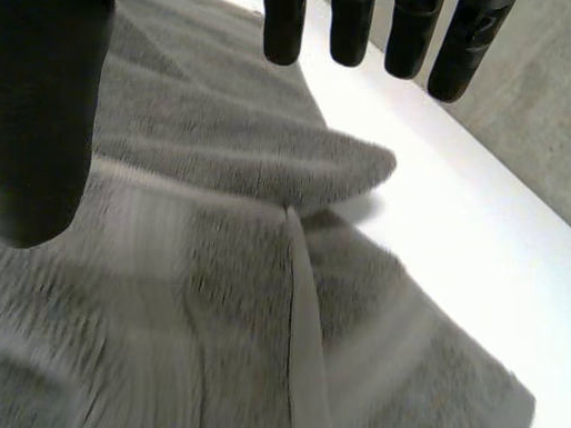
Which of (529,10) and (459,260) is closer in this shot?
(459,260)

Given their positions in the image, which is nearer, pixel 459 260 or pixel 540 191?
pixel 459 260

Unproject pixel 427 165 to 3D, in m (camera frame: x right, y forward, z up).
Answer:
(0.157, 0.486, 0.054)

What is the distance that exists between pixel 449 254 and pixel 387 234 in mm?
67

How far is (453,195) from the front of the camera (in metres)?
0.47

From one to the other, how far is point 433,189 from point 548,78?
27.9 centimetres

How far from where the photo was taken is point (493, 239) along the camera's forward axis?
440 mm

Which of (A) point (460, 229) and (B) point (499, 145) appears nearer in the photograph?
(A) point (460, 229)

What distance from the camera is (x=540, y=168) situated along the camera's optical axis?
1.950 ft

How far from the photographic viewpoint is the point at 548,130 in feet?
1.91

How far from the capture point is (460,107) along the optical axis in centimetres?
66.3

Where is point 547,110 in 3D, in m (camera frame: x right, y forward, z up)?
(0.349, 0.581, 0.138)

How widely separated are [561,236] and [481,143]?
0.18m

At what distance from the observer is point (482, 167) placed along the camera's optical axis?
57.3 centimetres

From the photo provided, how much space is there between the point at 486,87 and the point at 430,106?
81 mm

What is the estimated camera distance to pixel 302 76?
0.50 metres

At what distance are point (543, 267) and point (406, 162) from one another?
174 mm

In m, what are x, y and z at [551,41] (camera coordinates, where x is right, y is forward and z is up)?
(0.350, 0.568, 0.227)

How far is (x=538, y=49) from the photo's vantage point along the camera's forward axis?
0.58m

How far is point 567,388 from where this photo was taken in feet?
1.12

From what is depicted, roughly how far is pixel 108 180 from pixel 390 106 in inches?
16.26
